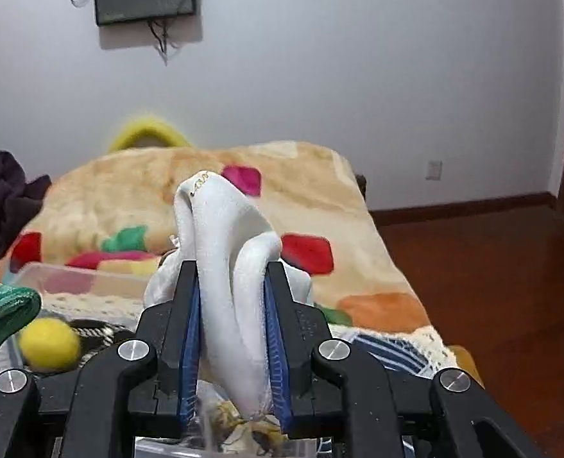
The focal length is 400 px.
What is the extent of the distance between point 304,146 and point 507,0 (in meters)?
1.443

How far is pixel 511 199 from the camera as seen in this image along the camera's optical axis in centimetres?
192.6

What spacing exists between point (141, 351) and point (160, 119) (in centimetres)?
156.8

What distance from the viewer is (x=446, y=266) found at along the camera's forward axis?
154.1cm

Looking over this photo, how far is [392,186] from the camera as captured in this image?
5.860 feet

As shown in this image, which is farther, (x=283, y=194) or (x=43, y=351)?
(x=283, y=194)

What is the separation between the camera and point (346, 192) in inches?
32.85

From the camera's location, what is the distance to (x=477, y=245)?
5.482 ft

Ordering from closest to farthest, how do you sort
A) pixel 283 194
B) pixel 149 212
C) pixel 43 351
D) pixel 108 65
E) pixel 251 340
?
pixel 251 340
pixel 43 351
pixel 149 212
pixel 283 194
pixel 108 65

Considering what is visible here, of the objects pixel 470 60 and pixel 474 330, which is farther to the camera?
pixel 470 60

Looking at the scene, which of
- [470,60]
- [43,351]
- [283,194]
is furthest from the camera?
[470,60]

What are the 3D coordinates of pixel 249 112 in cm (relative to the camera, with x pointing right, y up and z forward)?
(-12.7, 46.5, 154.1)

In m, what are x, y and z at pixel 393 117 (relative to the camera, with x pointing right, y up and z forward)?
(0.492, 0.468, 1.634)

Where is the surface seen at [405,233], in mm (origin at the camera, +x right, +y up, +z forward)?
(576, -29, 1796)

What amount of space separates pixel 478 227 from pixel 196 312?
6.542ft

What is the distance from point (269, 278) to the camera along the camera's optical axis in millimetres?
111

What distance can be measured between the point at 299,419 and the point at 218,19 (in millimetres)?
1544

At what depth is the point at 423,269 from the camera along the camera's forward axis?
1527 millimetres

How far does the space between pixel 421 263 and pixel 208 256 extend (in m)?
1.576

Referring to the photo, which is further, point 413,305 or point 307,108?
point 307,108

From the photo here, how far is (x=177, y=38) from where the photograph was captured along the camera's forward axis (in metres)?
1.360

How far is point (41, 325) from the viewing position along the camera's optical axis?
0.258 metres

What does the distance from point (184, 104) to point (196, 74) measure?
0.430 feet
